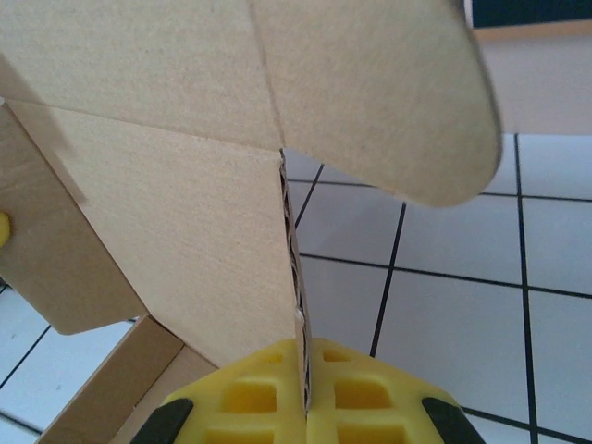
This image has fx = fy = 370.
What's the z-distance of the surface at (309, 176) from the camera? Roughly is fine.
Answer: In this image, the depth of the surface at (309, 176) is roughly 16 in.
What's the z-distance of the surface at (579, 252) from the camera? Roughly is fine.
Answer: In this image, the depth of the surface at (579, 252) is roughly 11 in.
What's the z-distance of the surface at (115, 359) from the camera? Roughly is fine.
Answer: In this image, the depth of the surface at (115, 359) is roughly 10 in.
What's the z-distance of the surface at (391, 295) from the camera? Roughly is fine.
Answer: In this image, the depth of the surface at (391, 295) is roughly 12 in.
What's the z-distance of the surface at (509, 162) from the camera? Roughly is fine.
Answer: In this image, the depth of the surface at (509, 162) is roughly 14 in.
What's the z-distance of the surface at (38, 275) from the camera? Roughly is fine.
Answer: In this image, the depth of the surface at (38, 275) is roughly 8 in.
